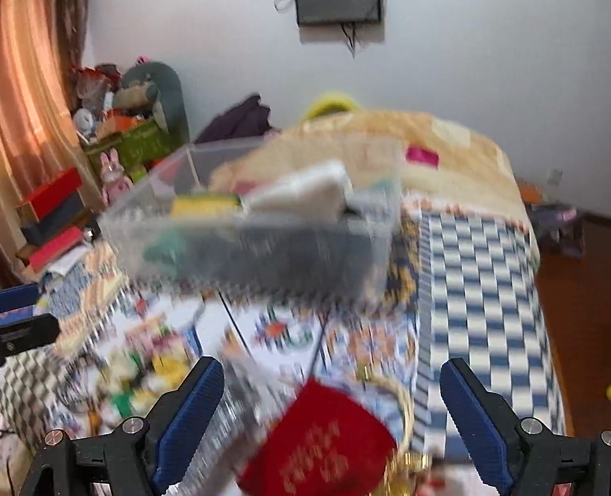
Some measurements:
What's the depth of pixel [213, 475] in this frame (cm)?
12.2 cm.
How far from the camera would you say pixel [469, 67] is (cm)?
116.7 cm.
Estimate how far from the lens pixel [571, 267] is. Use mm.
1073 mm.
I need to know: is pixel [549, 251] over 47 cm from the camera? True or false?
True.
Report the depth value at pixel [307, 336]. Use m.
0.209 m.
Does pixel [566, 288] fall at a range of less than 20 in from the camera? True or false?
False.
